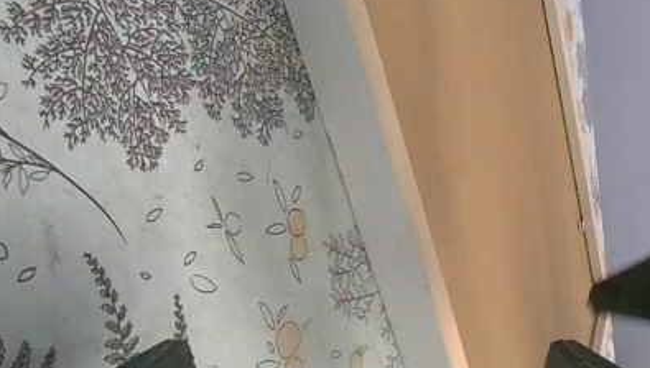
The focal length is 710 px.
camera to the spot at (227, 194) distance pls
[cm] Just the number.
19.6
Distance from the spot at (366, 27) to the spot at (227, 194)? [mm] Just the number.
77
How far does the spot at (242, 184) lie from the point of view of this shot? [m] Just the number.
0.202
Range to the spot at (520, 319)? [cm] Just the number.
38.9
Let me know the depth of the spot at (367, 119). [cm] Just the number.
24.2
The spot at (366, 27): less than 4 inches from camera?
No.
